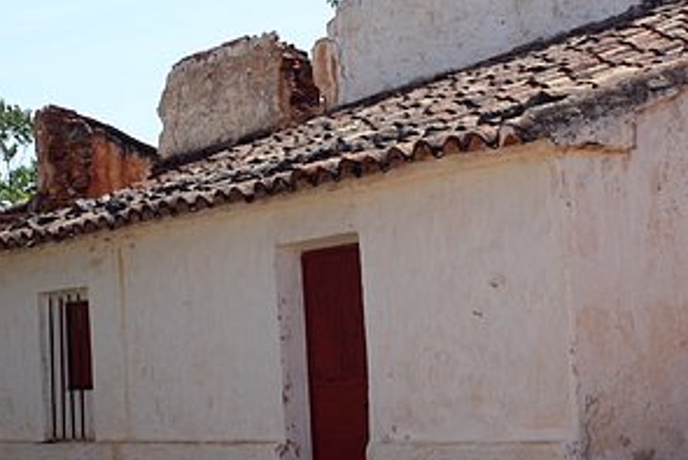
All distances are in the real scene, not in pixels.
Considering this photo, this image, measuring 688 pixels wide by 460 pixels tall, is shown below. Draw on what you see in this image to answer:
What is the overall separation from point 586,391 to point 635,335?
557 mm

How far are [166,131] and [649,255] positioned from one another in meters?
8.90

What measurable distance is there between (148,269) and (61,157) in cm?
532

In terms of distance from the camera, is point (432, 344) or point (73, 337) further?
point (73, 337)

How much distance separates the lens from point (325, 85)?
15.6 meters

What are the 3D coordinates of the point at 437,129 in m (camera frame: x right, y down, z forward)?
(0.58, -0.63, 8.95)

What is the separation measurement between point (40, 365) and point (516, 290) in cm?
608

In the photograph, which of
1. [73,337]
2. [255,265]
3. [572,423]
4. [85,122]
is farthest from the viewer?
[85,122]

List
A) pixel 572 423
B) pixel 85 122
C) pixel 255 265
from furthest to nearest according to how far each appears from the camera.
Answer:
1. pixel 85 122
2. pixel 255 265
3. pixel 572 423

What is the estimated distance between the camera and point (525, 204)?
853 cm

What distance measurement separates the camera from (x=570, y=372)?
8.26 meters

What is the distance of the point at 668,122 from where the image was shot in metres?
8.86

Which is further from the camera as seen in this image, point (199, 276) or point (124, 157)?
point (124, 157)

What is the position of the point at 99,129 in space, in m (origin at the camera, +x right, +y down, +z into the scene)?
(-2.92, -1.19, 16.97)

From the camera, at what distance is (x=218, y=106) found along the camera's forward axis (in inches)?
627

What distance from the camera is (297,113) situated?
15376 millimetres

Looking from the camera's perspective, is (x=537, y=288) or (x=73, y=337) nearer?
(x=537, y=288)

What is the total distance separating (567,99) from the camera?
835 cm

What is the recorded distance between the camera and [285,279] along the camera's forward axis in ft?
34.2

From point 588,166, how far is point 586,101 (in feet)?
1.33

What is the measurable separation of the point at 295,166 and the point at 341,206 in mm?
423

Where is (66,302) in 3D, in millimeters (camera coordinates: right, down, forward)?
(-2570, 669, 13197)

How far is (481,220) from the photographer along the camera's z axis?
881 centimetres
